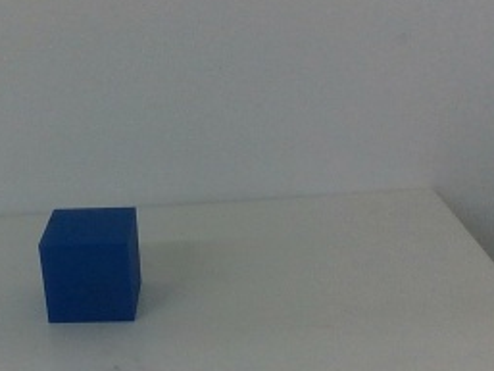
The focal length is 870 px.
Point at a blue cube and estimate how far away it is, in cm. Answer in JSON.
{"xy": [91, 262], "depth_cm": 47.4}
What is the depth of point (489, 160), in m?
0.642
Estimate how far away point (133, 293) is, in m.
0.489
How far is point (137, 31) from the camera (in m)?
0.602
